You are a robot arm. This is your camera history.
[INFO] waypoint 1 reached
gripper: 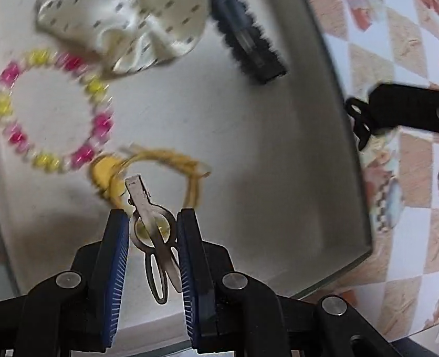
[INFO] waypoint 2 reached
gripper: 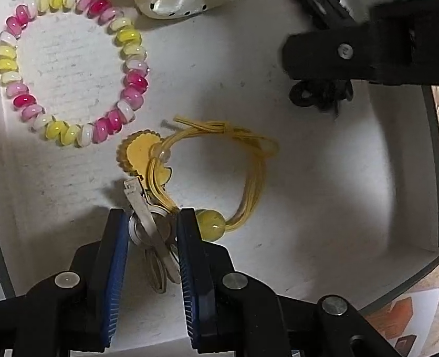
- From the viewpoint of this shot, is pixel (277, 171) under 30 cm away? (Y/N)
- Y.
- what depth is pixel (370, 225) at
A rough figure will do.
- 17 cm.
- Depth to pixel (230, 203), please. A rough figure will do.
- 14 cm.
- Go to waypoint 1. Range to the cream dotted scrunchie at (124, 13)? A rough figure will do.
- 14 cm.
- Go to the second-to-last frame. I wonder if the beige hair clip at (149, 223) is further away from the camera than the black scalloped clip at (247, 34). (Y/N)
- N.
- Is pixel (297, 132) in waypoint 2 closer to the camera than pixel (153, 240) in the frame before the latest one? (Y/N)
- N.
